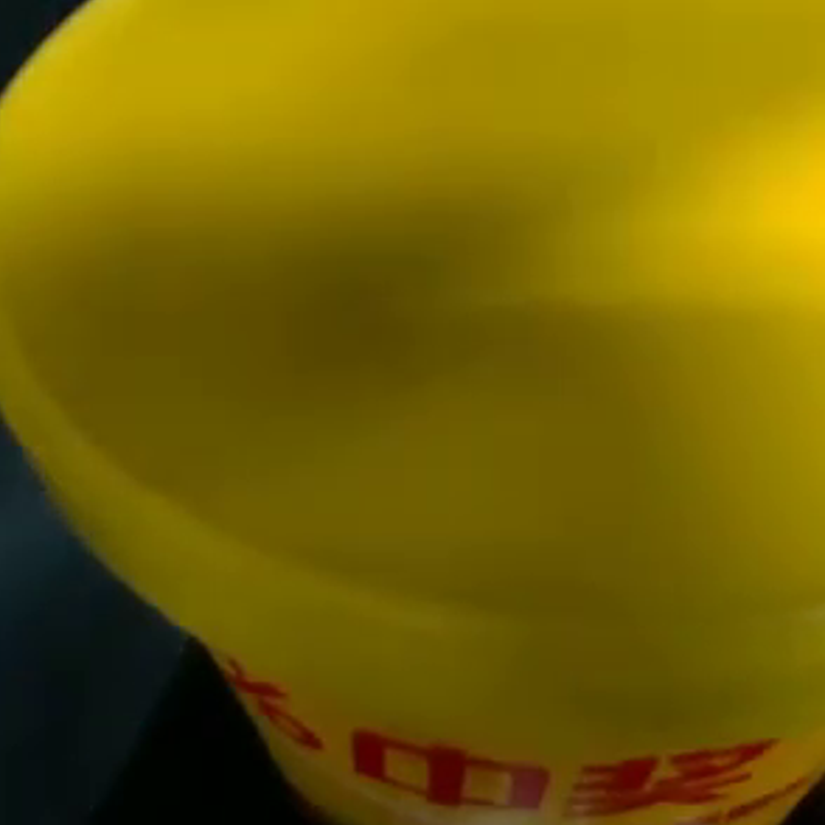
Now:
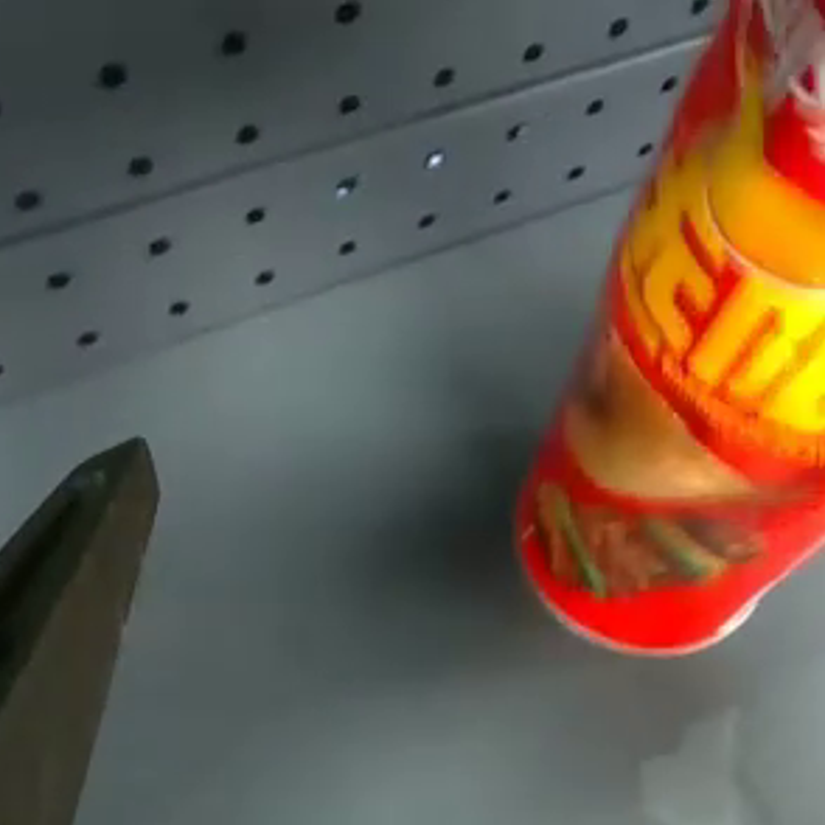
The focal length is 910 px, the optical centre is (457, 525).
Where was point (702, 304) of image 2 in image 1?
moved
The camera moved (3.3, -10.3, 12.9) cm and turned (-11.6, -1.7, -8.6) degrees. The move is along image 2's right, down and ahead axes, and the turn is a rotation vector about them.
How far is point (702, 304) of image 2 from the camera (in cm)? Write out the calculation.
In image 1: it moved, so can't triangulate
Estimated depth ≈ 12.9 cm
